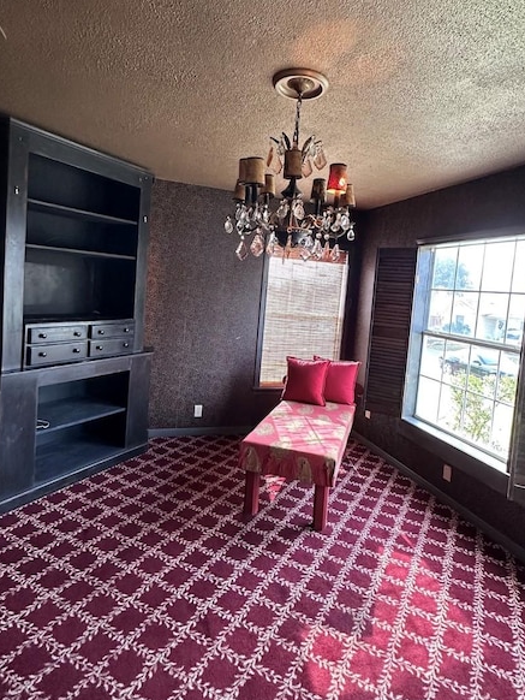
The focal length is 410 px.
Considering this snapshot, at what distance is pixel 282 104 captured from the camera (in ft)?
6.48

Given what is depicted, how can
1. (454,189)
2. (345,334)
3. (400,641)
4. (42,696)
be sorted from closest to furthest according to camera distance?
1. (42,696)
2. (400,641)
3. (454,189)
4. (345,334)

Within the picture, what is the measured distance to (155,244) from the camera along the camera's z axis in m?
3.98

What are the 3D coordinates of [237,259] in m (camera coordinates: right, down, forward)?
(-0.26, -0.97, 4.21)

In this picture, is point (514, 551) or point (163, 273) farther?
point (163, 273)

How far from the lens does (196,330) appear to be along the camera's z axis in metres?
4.29

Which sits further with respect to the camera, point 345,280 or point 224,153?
point 345,280

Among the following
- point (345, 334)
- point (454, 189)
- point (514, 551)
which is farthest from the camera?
point (345, 334)

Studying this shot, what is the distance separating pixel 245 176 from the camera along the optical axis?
1.95 metres

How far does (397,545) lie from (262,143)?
280 centimetres

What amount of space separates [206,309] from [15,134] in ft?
7.34

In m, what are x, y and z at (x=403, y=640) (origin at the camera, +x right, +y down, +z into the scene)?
(0.67, 1.35, 2.05)

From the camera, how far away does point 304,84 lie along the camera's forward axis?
1720 mm

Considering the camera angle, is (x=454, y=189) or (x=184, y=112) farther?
(x=454, y=189)

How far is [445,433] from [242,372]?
2.10m

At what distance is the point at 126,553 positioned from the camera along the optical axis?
253 centimetres

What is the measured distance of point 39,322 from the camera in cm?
286

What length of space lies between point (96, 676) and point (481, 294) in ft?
10.8

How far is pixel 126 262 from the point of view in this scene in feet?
11.8

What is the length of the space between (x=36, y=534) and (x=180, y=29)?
9.27ft

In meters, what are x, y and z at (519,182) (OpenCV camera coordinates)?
(1.78, -1.17, 2.67)

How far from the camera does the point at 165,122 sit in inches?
92.7

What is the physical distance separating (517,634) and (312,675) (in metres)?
1.08
